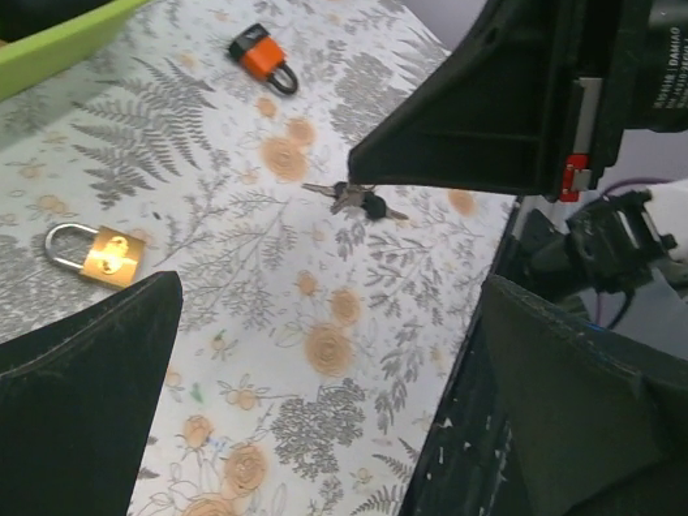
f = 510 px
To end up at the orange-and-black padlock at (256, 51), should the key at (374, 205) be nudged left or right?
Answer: left
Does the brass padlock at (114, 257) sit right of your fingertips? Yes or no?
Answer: no
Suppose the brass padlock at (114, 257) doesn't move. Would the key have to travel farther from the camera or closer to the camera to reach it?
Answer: closer
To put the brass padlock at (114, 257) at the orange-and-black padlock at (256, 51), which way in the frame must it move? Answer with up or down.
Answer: up
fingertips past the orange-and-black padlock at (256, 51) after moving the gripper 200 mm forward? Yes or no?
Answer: no
